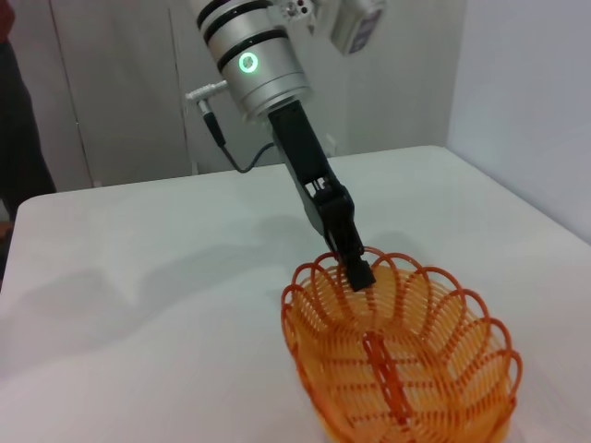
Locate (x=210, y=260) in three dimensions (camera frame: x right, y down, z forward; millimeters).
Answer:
(-97, 40, 590)

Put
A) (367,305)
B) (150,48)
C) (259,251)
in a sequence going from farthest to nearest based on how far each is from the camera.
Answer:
1. (150,48)
2. (259,251)
3. (367,305)

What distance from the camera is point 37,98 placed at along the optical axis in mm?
1990

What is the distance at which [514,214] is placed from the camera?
0.693 meters

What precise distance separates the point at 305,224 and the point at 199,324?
0.669ft

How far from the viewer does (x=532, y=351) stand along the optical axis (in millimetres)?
483

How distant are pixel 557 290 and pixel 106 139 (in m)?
1.879

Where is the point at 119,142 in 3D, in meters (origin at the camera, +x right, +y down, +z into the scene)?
(-0.688, -0.306, 2.125)

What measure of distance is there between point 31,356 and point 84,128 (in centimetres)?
177.3

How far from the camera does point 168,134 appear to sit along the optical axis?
2.136 metres

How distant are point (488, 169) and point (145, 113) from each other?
5.170ft

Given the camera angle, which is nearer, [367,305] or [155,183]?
[367,305]

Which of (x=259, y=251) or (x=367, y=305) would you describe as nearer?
(x=367, y=305)

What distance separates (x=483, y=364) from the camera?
0.415m

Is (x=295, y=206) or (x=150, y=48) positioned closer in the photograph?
(x=295, y=206)

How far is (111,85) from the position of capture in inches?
78.99

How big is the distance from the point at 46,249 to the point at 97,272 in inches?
3.08

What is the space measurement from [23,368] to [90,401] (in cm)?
7.1

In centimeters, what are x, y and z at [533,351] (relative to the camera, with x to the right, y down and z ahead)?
(19.8, 11.0, 48.3)

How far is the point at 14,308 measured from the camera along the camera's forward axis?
1.697 ft

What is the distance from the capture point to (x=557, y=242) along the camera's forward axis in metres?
0.638

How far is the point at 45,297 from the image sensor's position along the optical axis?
1.744 ft

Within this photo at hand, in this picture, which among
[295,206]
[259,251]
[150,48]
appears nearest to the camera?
[259,251]
